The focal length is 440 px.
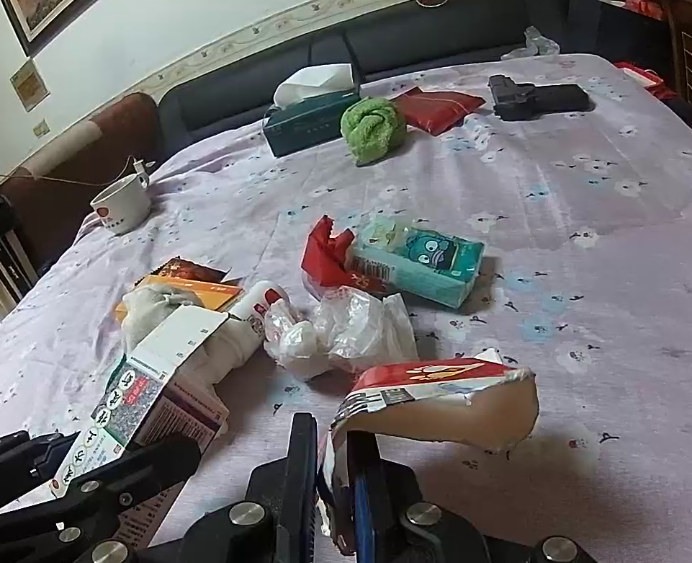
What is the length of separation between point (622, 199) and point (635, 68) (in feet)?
3.55

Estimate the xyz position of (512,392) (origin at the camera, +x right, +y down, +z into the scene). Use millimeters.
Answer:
(48, 31, 117)

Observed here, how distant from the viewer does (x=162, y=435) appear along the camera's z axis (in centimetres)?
15.3

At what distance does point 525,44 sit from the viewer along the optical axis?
1256 mm

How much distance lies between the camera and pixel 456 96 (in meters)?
0.51

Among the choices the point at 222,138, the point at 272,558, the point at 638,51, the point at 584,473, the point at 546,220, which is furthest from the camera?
the point at 638,51

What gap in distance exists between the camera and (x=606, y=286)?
22.6 centimetres

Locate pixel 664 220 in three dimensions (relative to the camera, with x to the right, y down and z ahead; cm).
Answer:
(22.2, -4.6, 24.8)

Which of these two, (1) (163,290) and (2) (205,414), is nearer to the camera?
(2) (205,414)

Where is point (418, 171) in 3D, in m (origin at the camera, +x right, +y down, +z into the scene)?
(0.071, -0.108, 0.421)

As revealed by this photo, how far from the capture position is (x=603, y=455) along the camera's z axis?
154mm

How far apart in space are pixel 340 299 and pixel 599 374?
0.450 ft

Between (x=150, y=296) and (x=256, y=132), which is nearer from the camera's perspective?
(x=150, y=296)

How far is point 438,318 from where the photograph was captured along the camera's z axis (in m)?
0.26

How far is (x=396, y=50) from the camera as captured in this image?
56.29 inches

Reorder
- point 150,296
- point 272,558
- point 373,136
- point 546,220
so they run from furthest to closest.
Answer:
point 373,136
point 546,220
point 150,296
point 272,558

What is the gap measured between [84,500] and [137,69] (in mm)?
2413

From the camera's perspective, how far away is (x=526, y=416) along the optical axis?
0.12 metres

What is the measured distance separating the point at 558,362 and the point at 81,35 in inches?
105.07

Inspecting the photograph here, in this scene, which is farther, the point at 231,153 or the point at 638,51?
the point at 638,51

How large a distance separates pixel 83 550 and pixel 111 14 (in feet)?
8.18

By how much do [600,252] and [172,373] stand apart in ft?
0.83

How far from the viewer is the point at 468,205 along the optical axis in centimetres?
34.3
